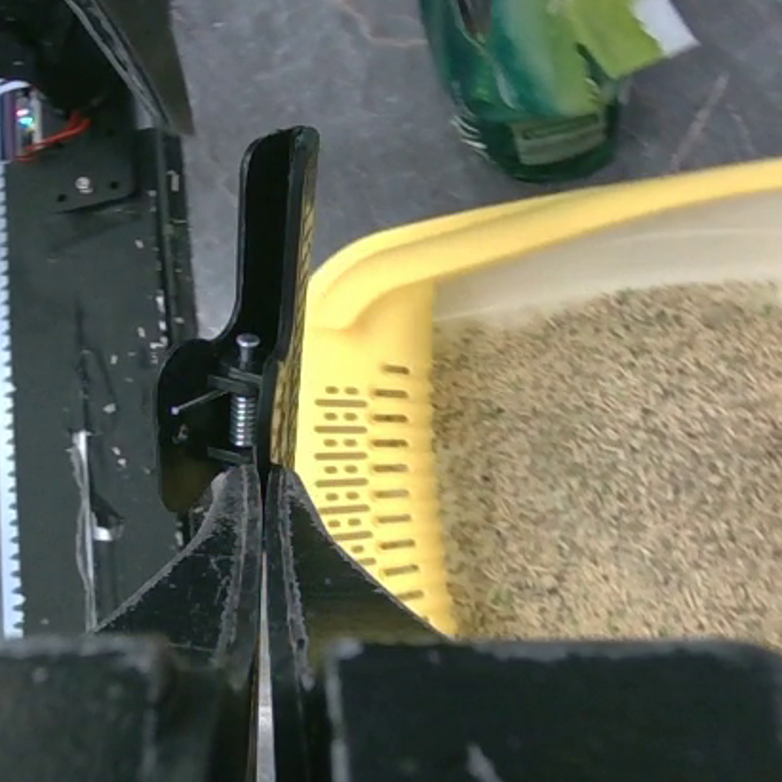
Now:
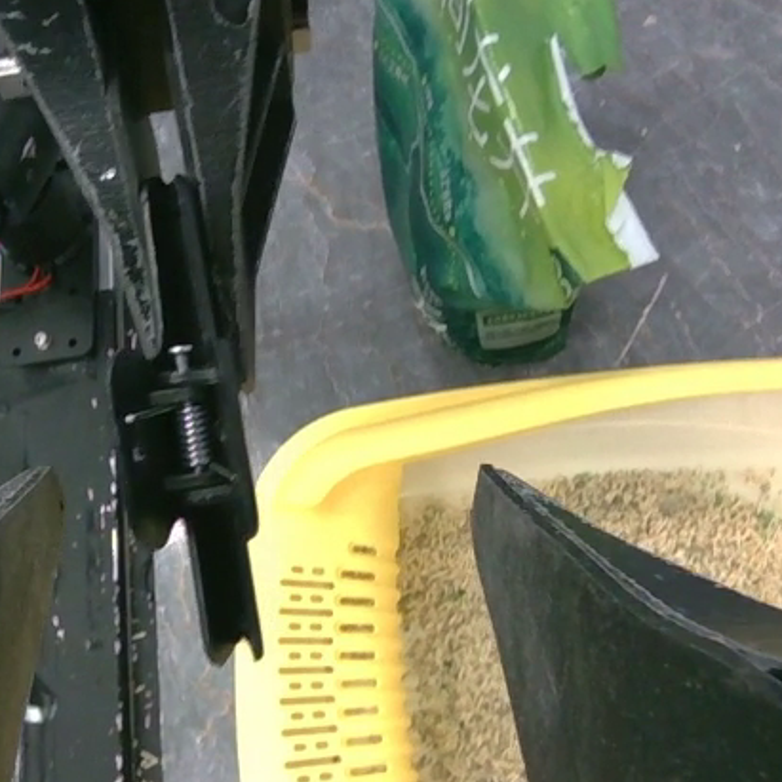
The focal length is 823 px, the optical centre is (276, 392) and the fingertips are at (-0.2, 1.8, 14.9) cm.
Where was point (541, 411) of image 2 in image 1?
[580, 219]
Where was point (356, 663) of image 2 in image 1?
[389, 474]
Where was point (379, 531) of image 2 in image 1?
[412, 351]
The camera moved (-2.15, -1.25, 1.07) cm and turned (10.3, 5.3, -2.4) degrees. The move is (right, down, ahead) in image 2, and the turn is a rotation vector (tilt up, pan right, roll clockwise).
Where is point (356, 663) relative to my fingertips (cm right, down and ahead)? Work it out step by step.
Match in image 1: (389, 474)
Lens distortion: small
Without the rotation = (389, 474) rotated by (-10.3, -5.3, 2.4) degrees = (308, 630)
Shift in x = 308 - 356 = -48 px
Pixels from centre = 308 - 276 = 32 px
Depth = (focal length * move right - pixels from centre * move ahead) / shift = (823 * (-2.15) - 32 * 1.07) / (-48) = (-1769.45 - 34.24) / (-48) = -1803.69 / (-48) = 37.6 cm
Right of the camera = (x - centre x) * depth / focal length = (356 - 276) * 37.6 / 823 = 3.7 cm
Down from the camera = (y - centre y) * depth / focal length = (663 - 392) * 37.6 / 823 = 12.4 cm
Offset = (right, down, depth) - fingertips = (3.7, 12.4, 37.6) - (-0.2, 1.8, 14.9) = (3.9, 10.6, 22.7) cm
Is that point where the fingertips would close? no
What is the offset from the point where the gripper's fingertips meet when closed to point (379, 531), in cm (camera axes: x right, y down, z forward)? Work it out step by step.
Match in image 1: (412, 351)
Lens distortion: small
Without the rotation = (412, 351) rotated by (-10.3, -5.3, 2.4) degrees = (334, 503)
Shift in x = 334 - 379 = -45 px
Pixels from centre = 334 - 276 = 58 px
Depth = (focal length * move right - pixels from centre * move ahead) / shift = (823 * (-2.15) - 58 * 1.07) / (-45) = (-1769.45 - 62.06) / (-45) = -1831.51 / (-45) = 40.7 cm
Right of the camera = (x - centre x) * depth / focal length = (379 - 276) * 40.7 / 823 = 5.1 cm
Down from the camera = (y - centre y) * depth / focal length = (531 - 392) * 40.7 / 823 = 6.9 cm
Offset = (right, down, depth) - fingertips = (5.1, 6.9, 40.7) - (-0.2, 1.8, 14.9) = (5.3, 5.1, 25.8) cm
Is that point where the fingertips would close? no
